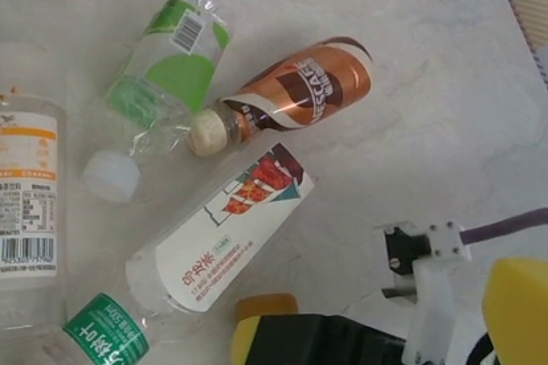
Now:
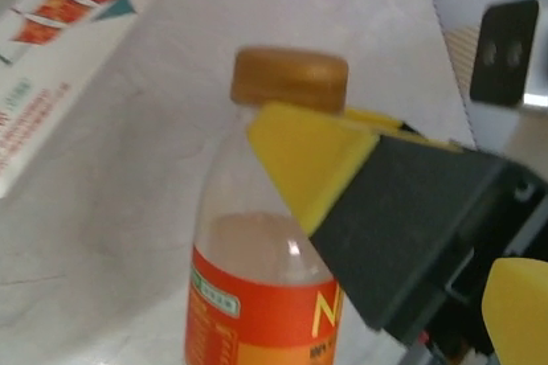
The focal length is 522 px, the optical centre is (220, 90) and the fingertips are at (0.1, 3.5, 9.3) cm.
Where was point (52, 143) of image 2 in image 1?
[237, 282]
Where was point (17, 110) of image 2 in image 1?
[221, 255]
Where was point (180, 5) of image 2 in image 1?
[335, 191]
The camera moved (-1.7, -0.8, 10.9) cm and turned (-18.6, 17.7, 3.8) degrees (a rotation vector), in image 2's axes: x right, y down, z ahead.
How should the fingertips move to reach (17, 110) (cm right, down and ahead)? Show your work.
Match in image 1: (221, 255)
Lens distortion: small
Without the rotation = (221, 255) rotated by (18.6, -17.7, -3.8) degrees = (63, 88)
Shift in x = 63 − 17 = 46 px
Pixels from centre = 63 − 220 = -157 px
Depth = (focal length × move right − pixels from centre × move ahead) ÷ shift = (522 × (-1.7) − (-157) × 10.9) ÷ 46 = (-887.4 − (-1711.3)) ÷ 46 = 823.9 ÷ 46 = 17.9 cm
Right of the camera = (x − centre x) × depth ÷ focal length = (17 − 220) × 17.9 ÷ 522 = -7.0 cm
Down from the camera = (y − centre y) × depth ÷ focal length = (110 − 90) × 17.9 ÷ 522 = 0.7 cm
From the fingertips = (right, down, depth) − fingertips = (-7.0, 0.7, 17.9) − (0.1, 3.5, 9.3) = (-7.1, -2.8, 8.6) cm
If I closed now, would that point be between the fingertips? no
